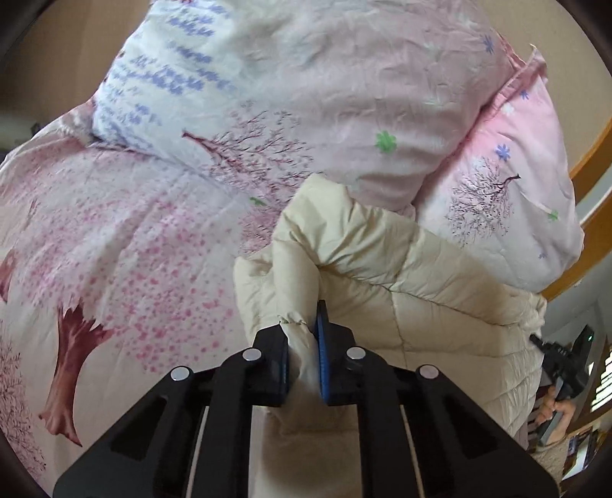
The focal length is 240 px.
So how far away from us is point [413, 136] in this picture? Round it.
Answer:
Close to 20 cm.
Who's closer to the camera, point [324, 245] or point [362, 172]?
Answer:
It's point [324, 245].
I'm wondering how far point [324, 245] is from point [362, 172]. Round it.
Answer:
Roughly 10 cm.
